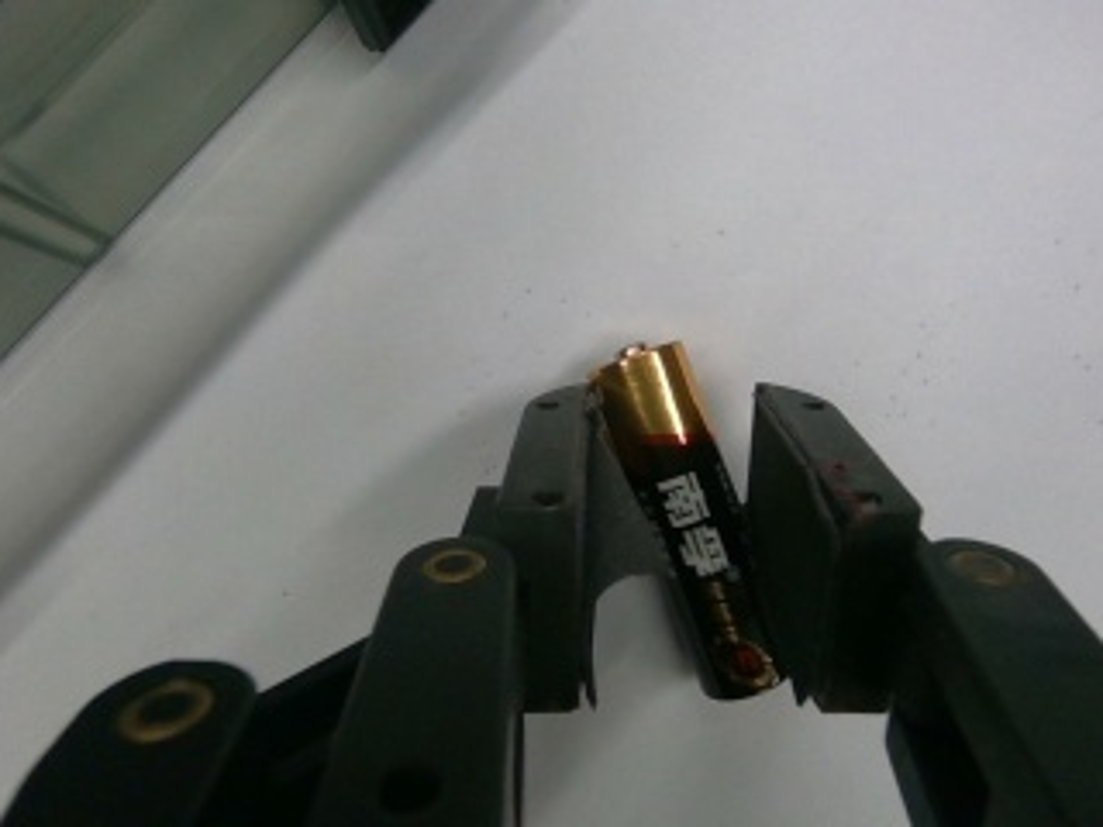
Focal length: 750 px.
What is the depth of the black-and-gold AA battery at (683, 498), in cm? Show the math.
Actual size ~ 4.7 cm
Edge pixels: (630, 350), (753, 694)
Size in pixels = sqrt((753 - 630)**2 + (694 - 350)**2) = 365 px
Depth = focal length * actual size / size in pixels = 750 * 4.7 / 365 = 9.7 cm
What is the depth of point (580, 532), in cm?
7.0
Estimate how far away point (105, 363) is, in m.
0.100
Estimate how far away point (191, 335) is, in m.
0.102
